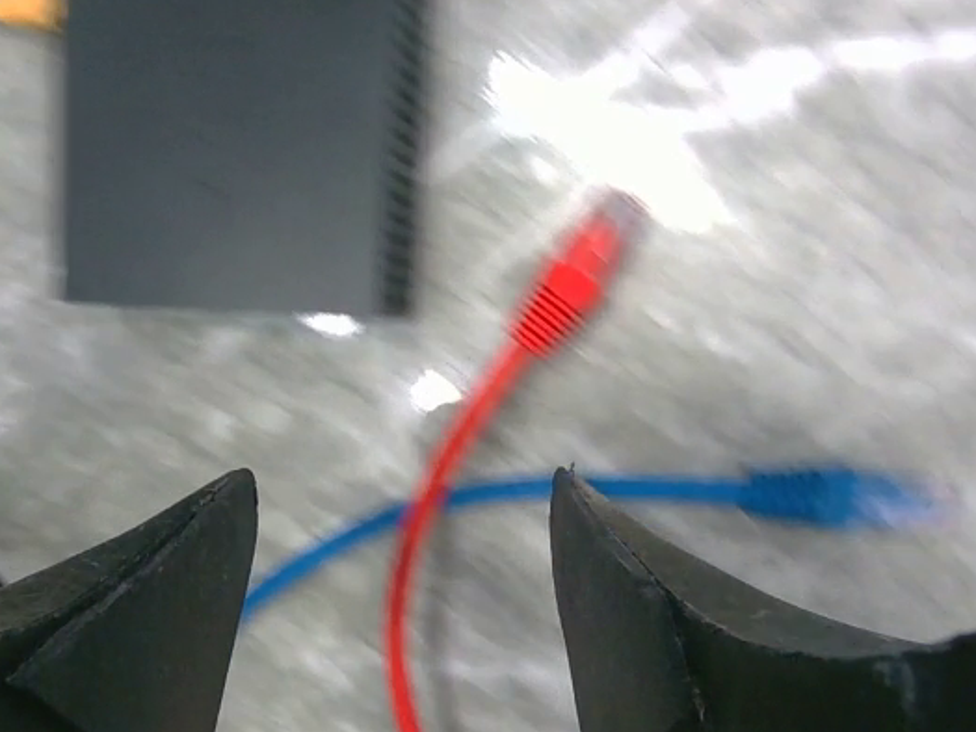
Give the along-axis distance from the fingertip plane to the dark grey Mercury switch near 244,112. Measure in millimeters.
91
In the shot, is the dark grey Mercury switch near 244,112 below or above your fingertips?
above
